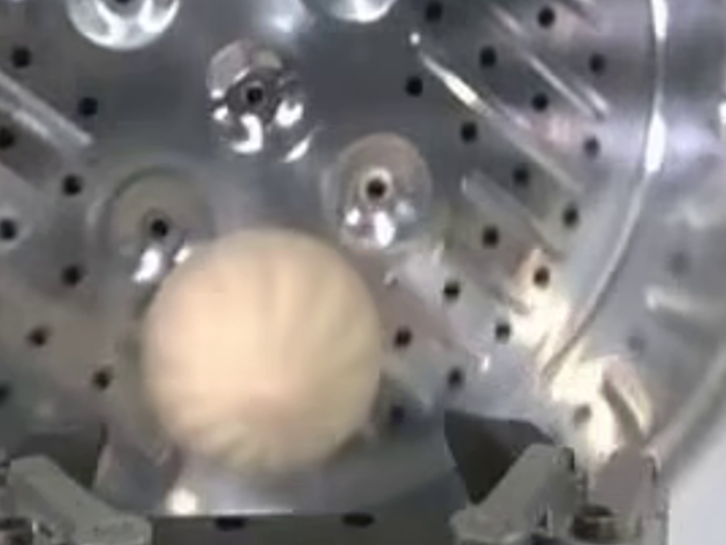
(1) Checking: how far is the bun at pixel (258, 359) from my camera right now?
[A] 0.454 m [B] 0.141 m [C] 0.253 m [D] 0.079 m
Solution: C
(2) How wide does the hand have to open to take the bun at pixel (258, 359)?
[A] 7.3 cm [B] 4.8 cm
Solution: A
